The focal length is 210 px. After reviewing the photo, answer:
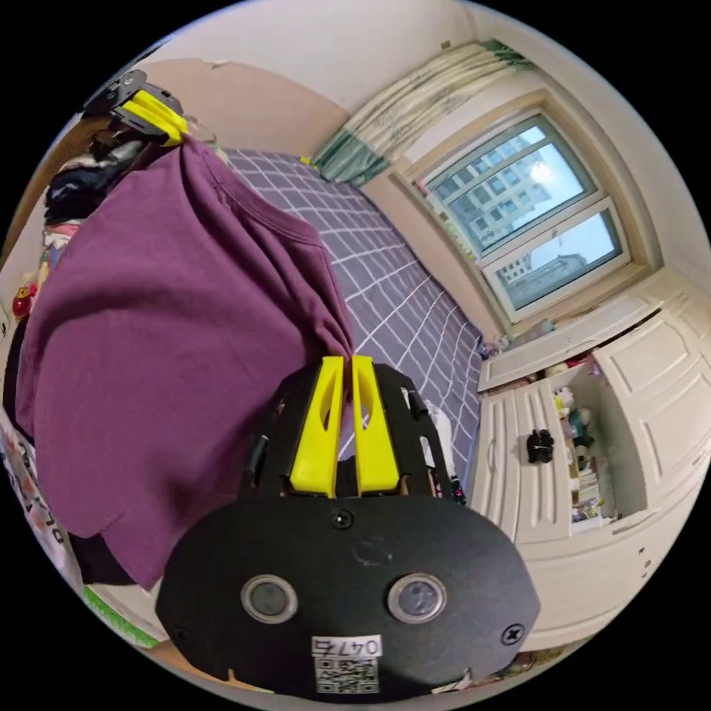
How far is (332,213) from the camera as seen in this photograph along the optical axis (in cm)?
108.0

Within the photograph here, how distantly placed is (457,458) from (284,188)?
5.674 ft

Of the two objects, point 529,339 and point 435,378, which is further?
point 529,339

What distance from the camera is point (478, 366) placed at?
5.093 ft

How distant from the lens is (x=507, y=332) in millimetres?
1565

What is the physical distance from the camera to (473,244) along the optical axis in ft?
5.060

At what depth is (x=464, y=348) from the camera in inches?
62.73

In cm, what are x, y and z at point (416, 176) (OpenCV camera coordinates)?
(52.3, -151.3, 127.4)

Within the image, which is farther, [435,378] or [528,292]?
[528,292]

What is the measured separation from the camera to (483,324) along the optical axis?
5.407 ft

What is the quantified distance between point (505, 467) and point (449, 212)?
78.21 inches

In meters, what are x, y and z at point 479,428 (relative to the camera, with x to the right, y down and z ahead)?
(0.811, 0.428, 1.157)

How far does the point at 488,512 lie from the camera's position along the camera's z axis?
66.9cm

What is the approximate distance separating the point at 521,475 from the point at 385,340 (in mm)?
919

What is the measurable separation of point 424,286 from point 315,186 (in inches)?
42.98

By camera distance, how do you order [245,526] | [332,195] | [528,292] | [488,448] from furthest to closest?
[528,292] → [332,195] → [488,448] → [245,526]

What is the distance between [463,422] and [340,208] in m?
1.567

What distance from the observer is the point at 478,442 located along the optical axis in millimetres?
1060

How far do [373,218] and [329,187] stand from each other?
1.395 ft

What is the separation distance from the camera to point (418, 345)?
110.8cm

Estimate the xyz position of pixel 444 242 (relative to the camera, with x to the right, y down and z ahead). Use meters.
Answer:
(0.737, -0.959, 1.444)

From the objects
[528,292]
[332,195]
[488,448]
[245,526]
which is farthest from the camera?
[528,292]
